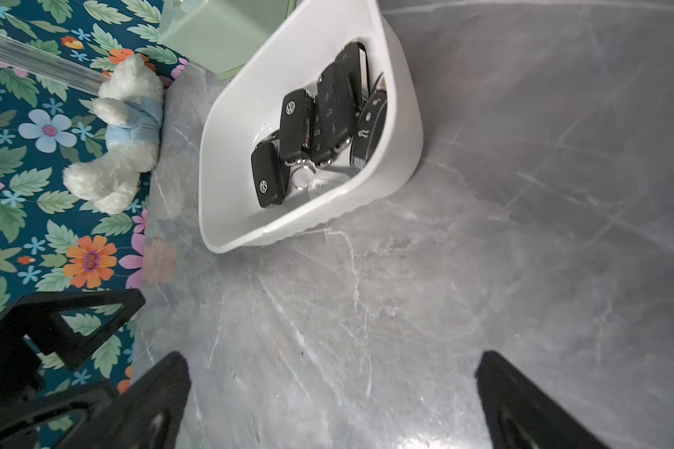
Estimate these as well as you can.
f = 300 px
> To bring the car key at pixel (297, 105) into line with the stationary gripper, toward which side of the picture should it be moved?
right
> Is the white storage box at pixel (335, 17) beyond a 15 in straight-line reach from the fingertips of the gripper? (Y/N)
N.
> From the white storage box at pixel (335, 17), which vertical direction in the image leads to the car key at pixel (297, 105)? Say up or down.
down
